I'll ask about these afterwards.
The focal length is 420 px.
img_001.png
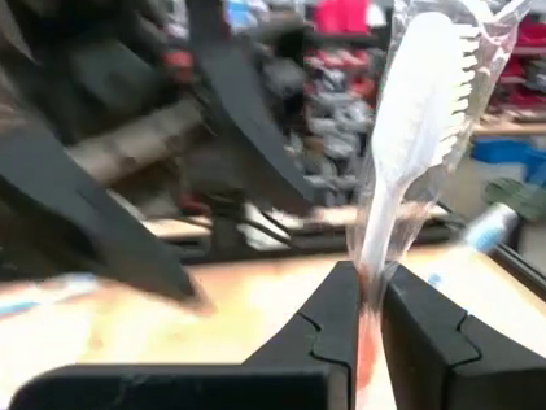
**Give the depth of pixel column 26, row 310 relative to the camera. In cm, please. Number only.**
50.5

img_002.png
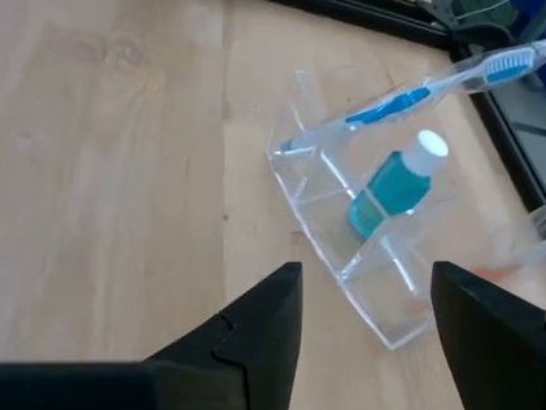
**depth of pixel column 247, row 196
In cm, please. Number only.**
31.0

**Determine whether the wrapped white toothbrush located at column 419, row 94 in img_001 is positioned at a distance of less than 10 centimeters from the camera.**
Yes.

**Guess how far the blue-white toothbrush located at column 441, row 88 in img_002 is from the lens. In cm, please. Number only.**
25.9

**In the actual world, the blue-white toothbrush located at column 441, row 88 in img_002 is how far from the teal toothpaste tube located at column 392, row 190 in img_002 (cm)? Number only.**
7.2

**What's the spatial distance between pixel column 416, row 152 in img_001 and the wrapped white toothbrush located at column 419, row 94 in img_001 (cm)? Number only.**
1.1

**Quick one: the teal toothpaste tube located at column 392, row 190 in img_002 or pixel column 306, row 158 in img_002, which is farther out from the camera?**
pixel column 306, row 158 in img_002

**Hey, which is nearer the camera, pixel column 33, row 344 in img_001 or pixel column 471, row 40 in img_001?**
pixel column 471, row 40 in img_001

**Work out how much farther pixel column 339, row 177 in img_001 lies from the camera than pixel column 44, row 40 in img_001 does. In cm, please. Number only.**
204.8

